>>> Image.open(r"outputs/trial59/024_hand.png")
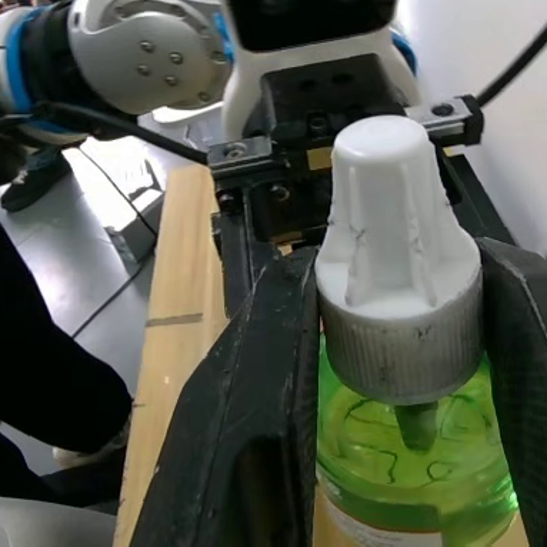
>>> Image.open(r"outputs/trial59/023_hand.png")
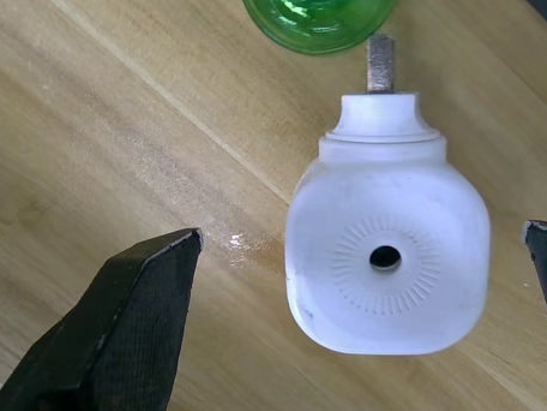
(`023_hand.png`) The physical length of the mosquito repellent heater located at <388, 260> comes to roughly 79 mm.
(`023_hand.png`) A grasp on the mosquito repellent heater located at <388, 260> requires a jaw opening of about 43 mm.
